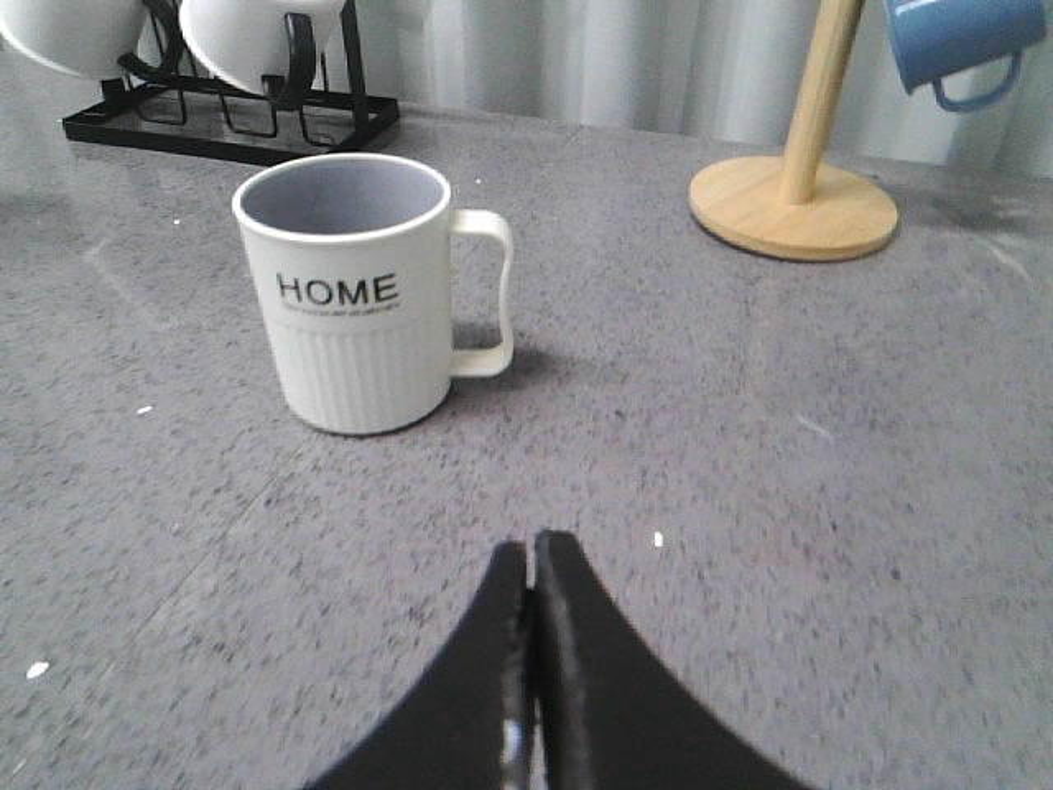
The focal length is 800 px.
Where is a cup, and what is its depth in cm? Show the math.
Pixel: (941, 37)
Endpoints: (895, 55), (1022, 55)
Apparent size = 1022 - 895 = 127 px
True size ~ 6.4 cm
Depth = focal length * true size / apparent size = 800 * 6.4 / 127 = 40.3 cm
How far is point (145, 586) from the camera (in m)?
0.272
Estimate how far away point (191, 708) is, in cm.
23.6
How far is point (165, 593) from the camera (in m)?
0.270
